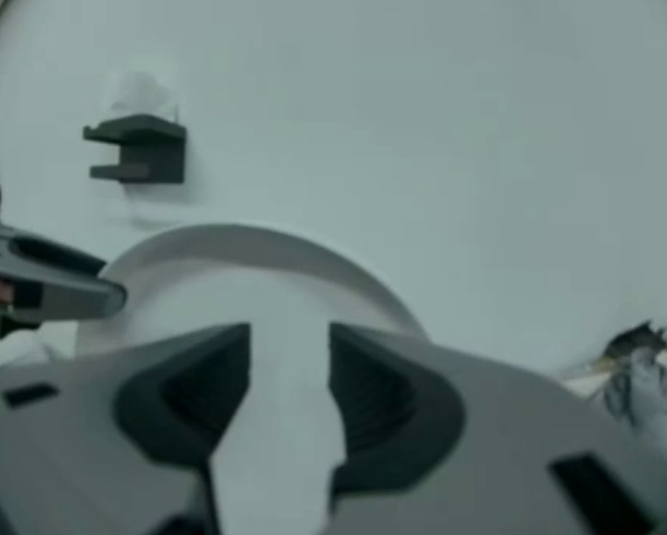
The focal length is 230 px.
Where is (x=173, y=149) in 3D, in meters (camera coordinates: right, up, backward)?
(-0.263, 0.189, -0.284)

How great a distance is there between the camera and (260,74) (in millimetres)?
255

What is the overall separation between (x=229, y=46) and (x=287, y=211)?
11.74 inches

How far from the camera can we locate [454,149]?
0.982 ft

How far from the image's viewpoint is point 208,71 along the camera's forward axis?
0.810ft

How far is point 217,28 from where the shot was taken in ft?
0.717

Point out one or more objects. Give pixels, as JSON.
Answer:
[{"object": "lid", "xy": [248, 266]}]

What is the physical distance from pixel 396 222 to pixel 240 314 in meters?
0.249

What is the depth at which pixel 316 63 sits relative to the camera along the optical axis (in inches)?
9.99

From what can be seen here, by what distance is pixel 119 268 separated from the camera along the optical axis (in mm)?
135

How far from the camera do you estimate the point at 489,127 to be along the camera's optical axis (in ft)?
0.944

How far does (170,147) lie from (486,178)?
513 millimetres

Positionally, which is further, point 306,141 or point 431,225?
point 431,225

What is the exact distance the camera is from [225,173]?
0.307 metres

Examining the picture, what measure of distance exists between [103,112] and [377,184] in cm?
44.6

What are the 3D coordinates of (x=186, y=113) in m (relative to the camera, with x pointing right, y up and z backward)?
(-0.237, 0.248, -0.271)

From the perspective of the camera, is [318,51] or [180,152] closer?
[318,51]
